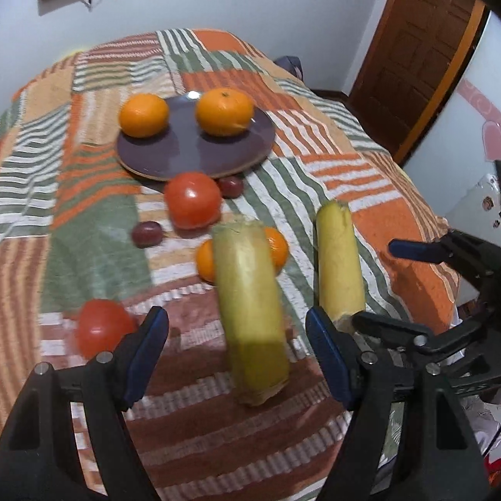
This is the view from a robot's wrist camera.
**How much is the width of the tomato?**
4.4 cm

**Which has more distance from the camera: the tomato or the purple plate?**
the purple plate

